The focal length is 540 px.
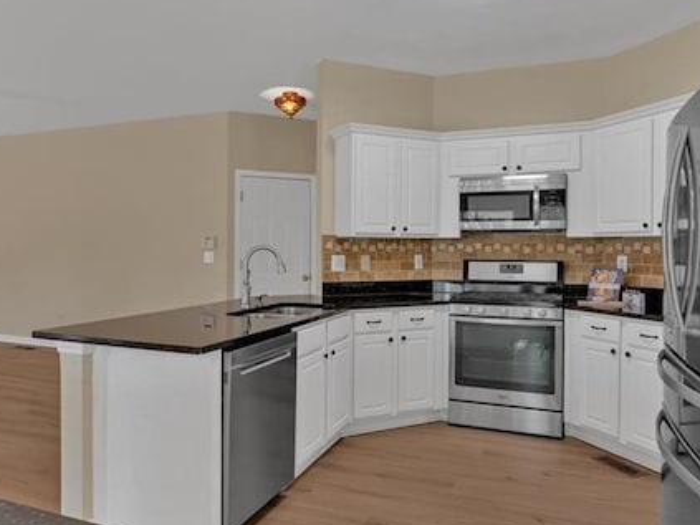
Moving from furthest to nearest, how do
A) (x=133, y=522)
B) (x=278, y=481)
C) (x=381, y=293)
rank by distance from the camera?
(x=381, y=293)
(x=278, y=481)
(x=133, y=522)

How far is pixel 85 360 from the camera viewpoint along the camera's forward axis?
2316 millimetres

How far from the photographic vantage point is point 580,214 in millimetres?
3916

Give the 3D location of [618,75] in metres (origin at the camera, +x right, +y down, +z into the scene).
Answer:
(1.99, -1.39, 3.99)

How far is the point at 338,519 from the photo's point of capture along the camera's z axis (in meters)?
2.61

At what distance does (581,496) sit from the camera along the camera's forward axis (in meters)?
2.88

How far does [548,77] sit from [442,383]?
99.3 inches

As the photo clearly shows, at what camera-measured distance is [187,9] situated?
3.32 metres

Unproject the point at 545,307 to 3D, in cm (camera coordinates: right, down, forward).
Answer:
(134, 30, 372)

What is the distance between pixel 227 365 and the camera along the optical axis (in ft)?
7.47

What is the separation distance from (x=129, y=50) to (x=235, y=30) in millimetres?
947

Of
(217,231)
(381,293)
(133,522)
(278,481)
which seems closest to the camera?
(133,522)

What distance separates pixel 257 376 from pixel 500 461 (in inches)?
67.3

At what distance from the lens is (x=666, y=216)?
2.13m

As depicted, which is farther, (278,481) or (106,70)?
(106,70)

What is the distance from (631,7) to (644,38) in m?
0.57

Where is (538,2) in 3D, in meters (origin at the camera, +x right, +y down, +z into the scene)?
(1.12, -1.55, 3.18)

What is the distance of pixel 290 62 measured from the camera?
4.26m

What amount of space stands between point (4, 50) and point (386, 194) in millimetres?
3066

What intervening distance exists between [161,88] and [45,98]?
1.27 metres

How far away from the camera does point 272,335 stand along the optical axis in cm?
260

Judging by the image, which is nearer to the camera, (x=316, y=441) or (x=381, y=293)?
(x=316, y=441)

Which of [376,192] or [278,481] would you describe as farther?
[376,192]
